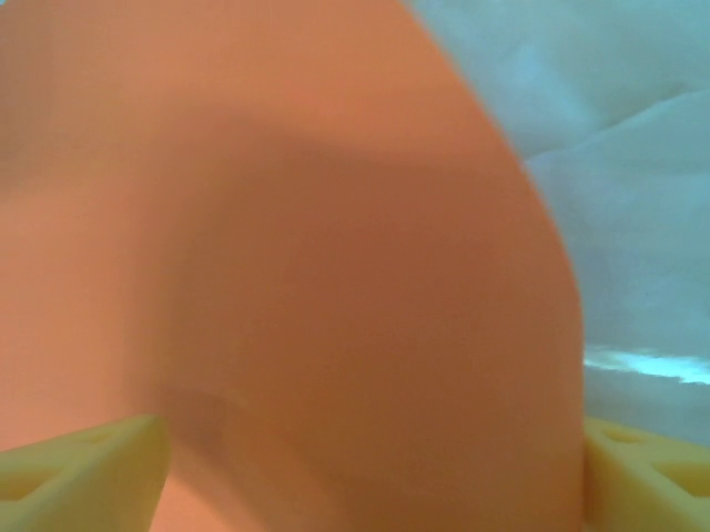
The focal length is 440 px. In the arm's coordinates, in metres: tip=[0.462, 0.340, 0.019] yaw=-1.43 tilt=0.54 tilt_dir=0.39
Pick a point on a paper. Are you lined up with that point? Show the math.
Paper: at (277, 277)
Spot straight below the gripper: (358, 435)
Error right in the picture ≈ -0.017 m
Error up in the picture ≈ 0.034 m
Picture right, in the arm's axes = (cos(yaw), sin(yaw)) = (cos(-1.43), sin(-1.43)) = (0.140, -0.990)
Picture up, in the arm's axes = (-sin(yaw), cos(yaw)) = (0.990, 0.140)
Move = error right × picture right + error up × picture up = -0.017 × (0.140, -0.990) + 0.034 × (0.990, 0.140) = (0.031, 0.022) m
Goal = tip + move = (0.462, 0.340) + (0.031, 0.022) = (0.493, 0.362) m
Distance to move = √(0.031² + 0.022²) = 0.038 m
Lined up (within 0.02 m)? 0.038 ≥ 0.02, so no
